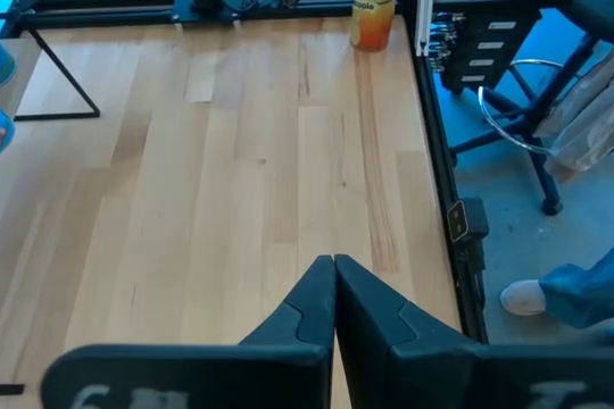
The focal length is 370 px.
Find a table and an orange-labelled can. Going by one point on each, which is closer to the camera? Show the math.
Table: pixel (326, 216), depth ≈ 50.0 cm
Orange-labelled can: pixel (371, 23), depth ≈ 57.9 cm
Depths: 50.0 < 57.9
Answer: table
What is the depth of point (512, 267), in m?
1.290
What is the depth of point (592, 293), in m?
0.939
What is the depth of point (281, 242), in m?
0.487
